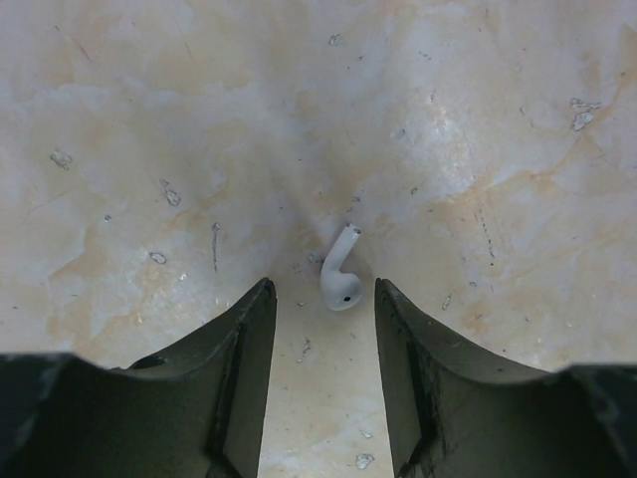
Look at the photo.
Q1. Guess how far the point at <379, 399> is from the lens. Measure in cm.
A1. 17.1 cm

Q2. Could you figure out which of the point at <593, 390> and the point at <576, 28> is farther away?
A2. The point at <576, 28>

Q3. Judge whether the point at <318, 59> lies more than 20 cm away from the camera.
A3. No

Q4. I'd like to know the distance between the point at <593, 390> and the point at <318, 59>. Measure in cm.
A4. 12.6 cm

